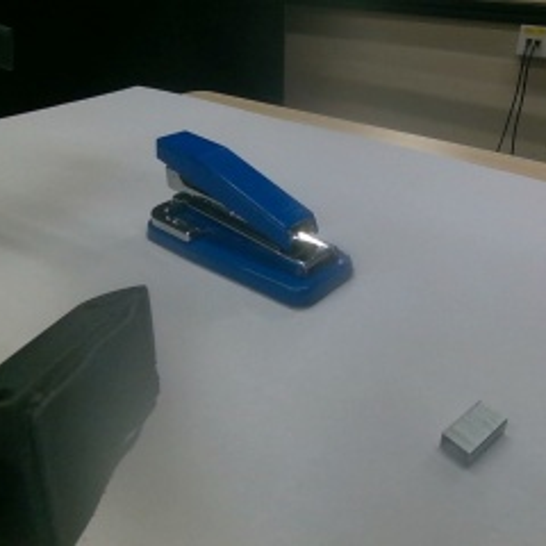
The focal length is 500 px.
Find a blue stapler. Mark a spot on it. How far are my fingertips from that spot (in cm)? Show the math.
Where the fingertips would meet: at (375, 301), depth ~ 11.2 cm
Blue stapler: at (230, 221), depth ~ 28.3 cm
Ahead = object depth - fingertip depth = 28.3 - 11.2 = 17.1 cm
Right of the fingertips ~ -6.9 cm
Down from the fingertips ~ -3.5 cm
Straight-line distance = sqrt(ahead**2 + right**2 + down**2) = sqrt(17.1**2 + (-6.9)**2 + (-3.5)**2) = 18.8 cm
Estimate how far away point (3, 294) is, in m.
0.258
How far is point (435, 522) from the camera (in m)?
0.158
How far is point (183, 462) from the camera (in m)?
0.176
